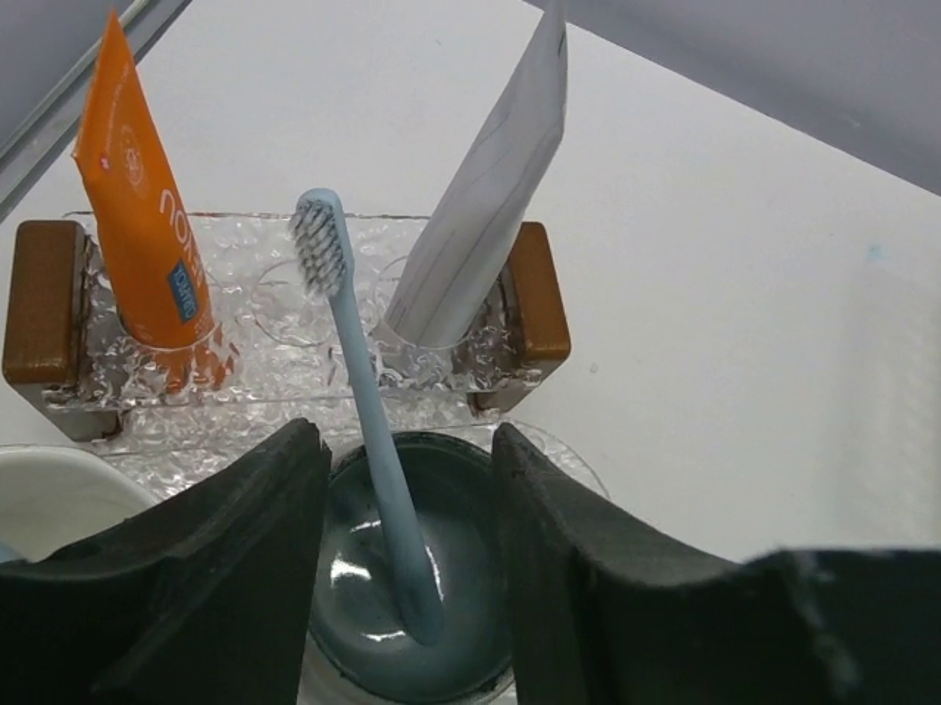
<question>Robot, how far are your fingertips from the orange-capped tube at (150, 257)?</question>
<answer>3.5 inches.</answer>
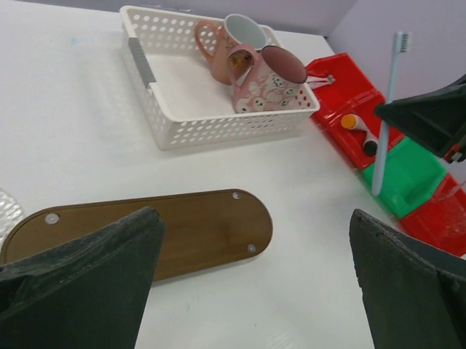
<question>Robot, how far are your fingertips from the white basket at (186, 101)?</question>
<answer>16.6 inches.</answer>
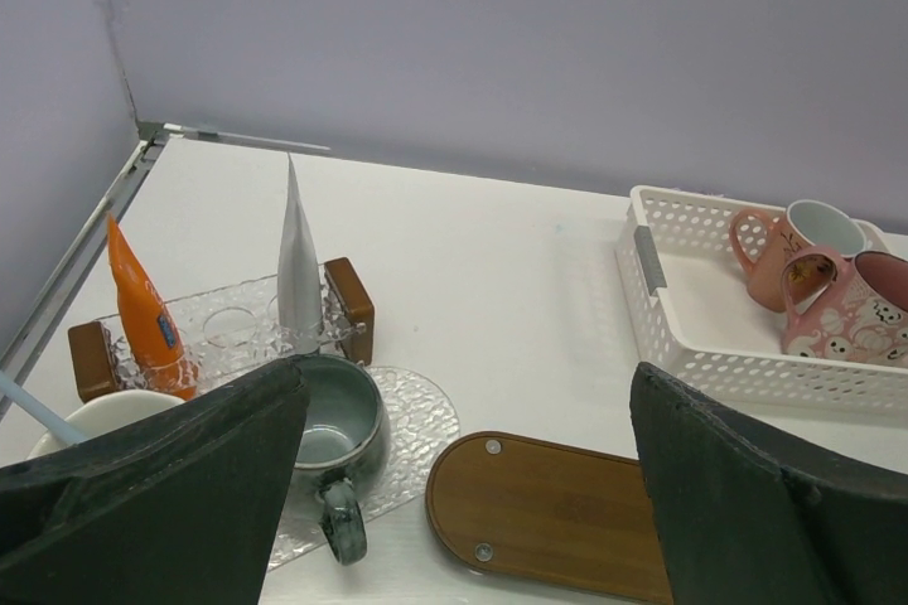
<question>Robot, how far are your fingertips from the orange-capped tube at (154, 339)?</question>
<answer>10.9 inches.</answer>
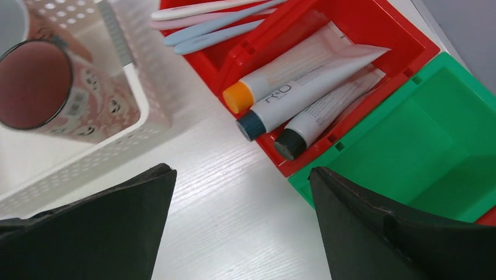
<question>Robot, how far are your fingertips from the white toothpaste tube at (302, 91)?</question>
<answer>5.1 inches.</answer>
